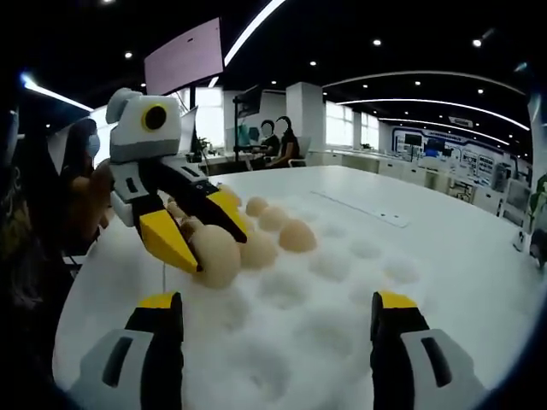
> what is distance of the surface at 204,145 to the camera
The depth is 308.5 cm.
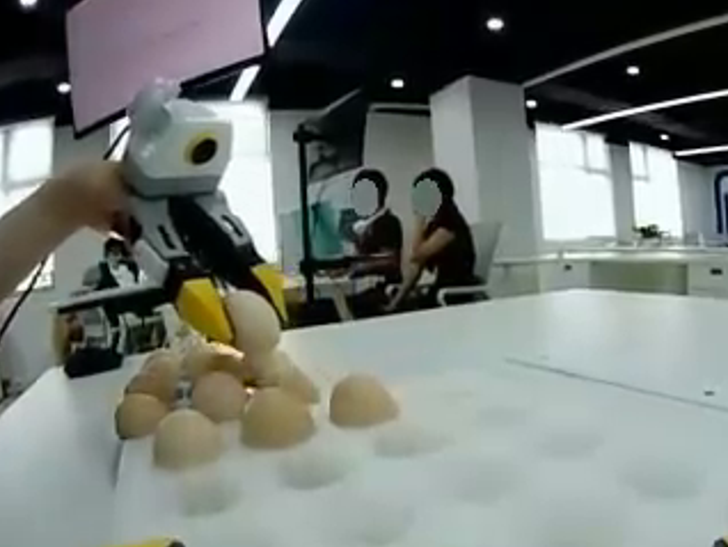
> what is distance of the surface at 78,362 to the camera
The depth is 66.2 cm.
